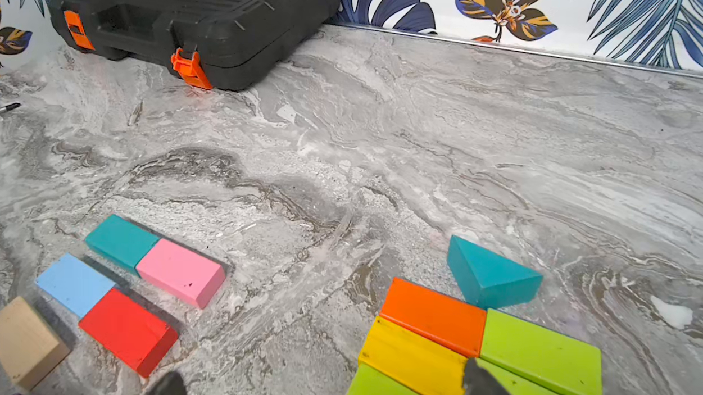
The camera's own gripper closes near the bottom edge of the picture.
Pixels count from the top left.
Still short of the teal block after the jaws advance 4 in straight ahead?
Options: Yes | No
Yes
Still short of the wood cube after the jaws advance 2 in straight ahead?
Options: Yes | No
Yes
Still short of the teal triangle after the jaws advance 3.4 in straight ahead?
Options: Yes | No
Yes
